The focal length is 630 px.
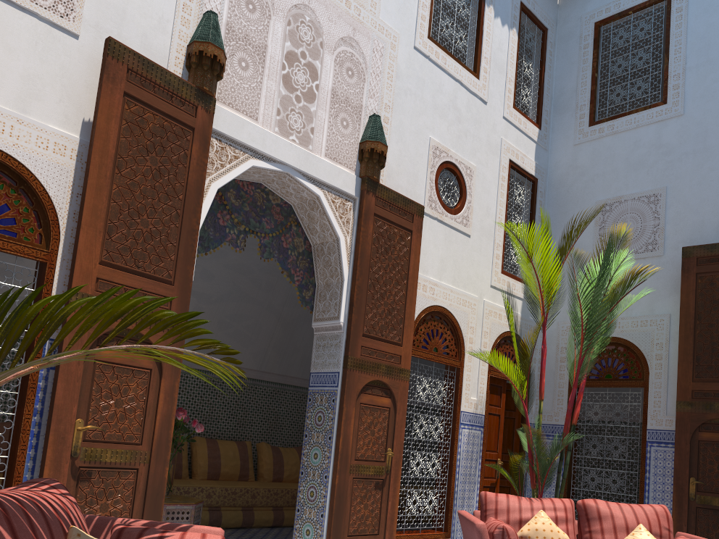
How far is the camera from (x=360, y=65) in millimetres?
4260

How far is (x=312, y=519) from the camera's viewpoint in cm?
363

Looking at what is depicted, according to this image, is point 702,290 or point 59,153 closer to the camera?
point 59,153

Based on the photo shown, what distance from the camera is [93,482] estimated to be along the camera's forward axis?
8.54ft

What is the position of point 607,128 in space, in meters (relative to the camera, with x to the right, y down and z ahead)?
(2.08, -1.17, 5.59)

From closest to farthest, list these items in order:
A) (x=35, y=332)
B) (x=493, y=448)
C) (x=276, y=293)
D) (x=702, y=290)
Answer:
1. (x=35, y=332)
2. (x=702, y=290)
3. (x=493, y=448)
4. (x=276, y=293)

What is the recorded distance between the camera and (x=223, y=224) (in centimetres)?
371

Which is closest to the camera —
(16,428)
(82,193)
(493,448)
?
(16,428)

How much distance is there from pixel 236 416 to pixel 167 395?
3105 millimetres

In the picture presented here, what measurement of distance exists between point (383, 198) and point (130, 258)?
1.80m

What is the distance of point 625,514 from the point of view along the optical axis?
11.3 feet

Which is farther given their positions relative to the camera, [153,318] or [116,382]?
[116,382]

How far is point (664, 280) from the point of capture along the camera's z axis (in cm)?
488

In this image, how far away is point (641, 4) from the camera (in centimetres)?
571

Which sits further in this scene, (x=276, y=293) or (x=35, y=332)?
(x=276, y=293)

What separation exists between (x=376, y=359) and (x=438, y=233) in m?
1.18

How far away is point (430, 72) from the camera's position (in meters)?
4.80

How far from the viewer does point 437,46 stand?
4.89 metres

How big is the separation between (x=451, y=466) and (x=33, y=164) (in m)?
3.25

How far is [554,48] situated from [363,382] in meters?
3.99

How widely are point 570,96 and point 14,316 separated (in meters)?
5.28

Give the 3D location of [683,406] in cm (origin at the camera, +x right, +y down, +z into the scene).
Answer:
(228, 96, 438)

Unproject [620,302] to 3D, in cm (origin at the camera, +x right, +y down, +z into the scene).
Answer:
(189, 24, 461)
